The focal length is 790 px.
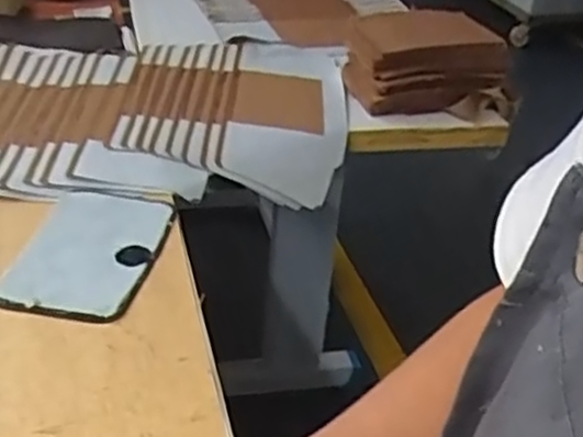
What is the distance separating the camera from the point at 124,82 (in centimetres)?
118.6

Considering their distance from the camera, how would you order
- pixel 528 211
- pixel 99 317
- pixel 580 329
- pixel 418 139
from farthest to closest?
pixel 418 139, pixel 99 317, pixel 528 211, pixel 580 329

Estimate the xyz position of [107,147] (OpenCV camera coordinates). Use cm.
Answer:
(-23.6, -9.1, 100.1)

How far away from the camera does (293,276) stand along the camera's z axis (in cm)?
149.7

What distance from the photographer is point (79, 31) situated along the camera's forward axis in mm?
1312

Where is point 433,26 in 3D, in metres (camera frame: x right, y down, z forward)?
(0.203, -0.275, 1.132)

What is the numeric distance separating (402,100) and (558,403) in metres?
0.98

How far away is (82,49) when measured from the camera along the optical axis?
4.092 ft

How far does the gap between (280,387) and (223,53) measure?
0.69m

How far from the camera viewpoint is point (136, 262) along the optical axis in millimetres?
829

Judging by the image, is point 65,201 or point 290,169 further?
point 290,169

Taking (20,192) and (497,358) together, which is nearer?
(497,358)

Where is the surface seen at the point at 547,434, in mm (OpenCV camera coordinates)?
(62, 53, 193)

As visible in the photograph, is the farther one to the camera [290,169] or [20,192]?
[290,169]

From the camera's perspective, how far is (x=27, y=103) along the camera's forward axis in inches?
44.81

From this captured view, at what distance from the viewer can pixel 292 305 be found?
1538 mm

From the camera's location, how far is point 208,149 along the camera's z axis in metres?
1.03

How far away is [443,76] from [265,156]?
29.1 centimetres

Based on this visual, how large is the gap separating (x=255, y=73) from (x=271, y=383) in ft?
2.17

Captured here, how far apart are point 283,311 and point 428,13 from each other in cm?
64.8

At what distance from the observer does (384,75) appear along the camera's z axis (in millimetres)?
1115

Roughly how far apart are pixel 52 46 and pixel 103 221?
0.48m

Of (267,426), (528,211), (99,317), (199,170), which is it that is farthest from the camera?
(267,426)
